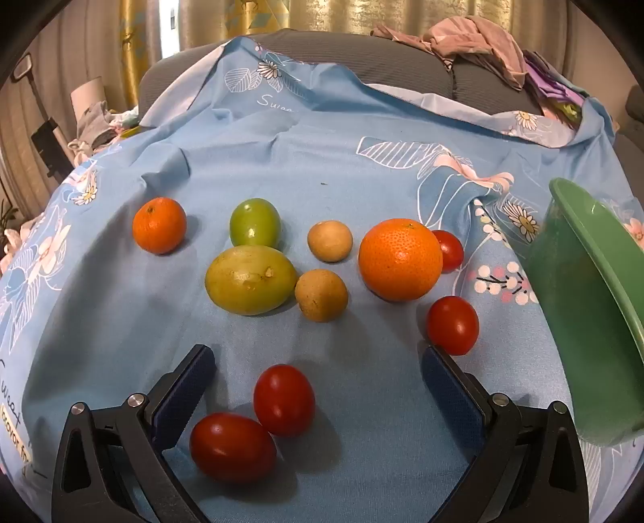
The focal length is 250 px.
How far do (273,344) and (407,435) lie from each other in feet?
0.248

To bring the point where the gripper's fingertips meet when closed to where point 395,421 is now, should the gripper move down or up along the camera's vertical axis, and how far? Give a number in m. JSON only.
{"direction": "down", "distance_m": 0.026}

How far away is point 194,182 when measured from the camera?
21.8cm

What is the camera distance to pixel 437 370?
90 mm

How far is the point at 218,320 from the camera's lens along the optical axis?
0.125 metres

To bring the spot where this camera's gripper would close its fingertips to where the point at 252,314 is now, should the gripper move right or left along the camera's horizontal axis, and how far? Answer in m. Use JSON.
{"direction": "left", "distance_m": 0.035}

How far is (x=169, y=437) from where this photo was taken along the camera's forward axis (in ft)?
0.188

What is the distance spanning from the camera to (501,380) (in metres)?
0.084

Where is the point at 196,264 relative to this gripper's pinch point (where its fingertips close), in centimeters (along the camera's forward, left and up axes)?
(2.0, 8.3, 4.4)

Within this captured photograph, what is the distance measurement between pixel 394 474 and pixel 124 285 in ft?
0.631

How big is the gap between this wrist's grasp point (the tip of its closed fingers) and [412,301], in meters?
0.055

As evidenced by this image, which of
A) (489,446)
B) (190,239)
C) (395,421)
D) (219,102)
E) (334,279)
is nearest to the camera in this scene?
(489,446)

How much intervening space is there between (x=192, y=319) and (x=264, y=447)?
8.3 cm

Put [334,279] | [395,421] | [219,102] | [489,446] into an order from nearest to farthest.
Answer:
1. [489,446]
2. [395,421]
3. [334,279]
4. [219,102]

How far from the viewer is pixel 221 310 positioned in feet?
0.422

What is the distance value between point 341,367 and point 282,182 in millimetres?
173

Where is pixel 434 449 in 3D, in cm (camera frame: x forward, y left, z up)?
(7.8, -4.8, -7.3)

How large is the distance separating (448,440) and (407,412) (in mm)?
24

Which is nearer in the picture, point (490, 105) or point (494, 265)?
point (494, 265)

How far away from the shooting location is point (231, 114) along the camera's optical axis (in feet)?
1.048

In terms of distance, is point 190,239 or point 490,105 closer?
point 190,239

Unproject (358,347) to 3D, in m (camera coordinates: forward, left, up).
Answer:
(0.116, -0.018, -0.035)

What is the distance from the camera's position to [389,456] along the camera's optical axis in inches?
3.12

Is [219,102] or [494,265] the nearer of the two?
[494,265]

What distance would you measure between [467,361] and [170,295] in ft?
0.562

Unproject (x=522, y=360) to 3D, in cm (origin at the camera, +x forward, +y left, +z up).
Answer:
(8.3, -9.5, -4.0)

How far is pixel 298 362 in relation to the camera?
0.111 meters
